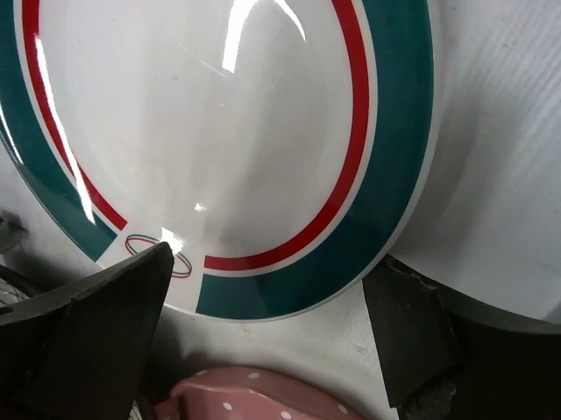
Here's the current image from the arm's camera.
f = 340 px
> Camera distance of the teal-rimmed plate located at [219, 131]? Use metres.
0.144 m
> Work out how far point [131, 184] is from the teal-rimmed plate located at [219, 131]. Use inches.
2.4 in
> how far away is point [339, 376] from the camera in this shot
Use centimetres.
18.9 cm
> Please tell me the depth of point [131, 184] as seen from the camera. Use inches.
6.8 in
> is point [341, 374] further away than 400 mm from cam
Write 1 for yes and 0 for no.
0
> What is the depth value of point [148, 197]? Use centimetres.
17.3 cm
